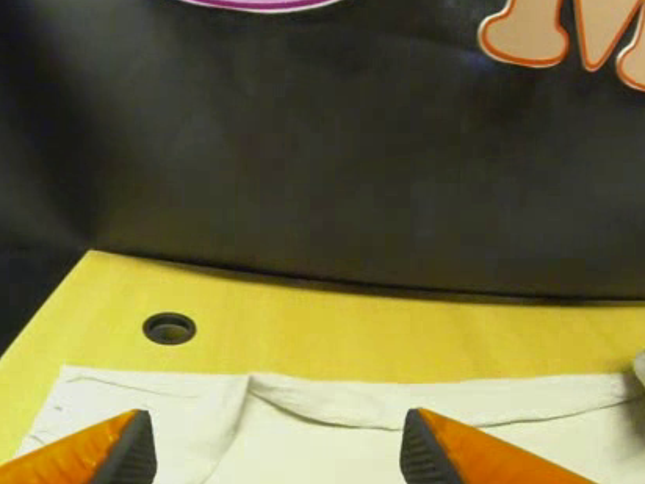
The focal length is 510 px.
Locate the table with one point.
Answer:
(379, 339)

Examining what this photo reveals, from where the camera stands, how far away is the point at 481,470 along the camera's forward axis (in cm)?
10.8

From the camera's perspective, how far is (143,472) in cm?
12.4

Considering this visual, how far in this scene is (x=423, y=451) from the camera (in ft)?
0.413

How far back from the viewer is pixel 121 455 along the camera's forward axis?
112mm

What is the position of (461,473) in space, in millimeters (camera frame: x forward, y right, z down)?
(108, 35, 65)

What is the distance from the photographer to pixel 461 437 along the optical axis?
0.412 feet

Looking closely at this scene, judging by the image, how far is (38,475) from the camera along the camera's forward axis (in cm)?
9.4

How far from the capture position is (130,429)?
0.408 ft

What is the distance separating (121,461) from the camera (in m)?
0.109
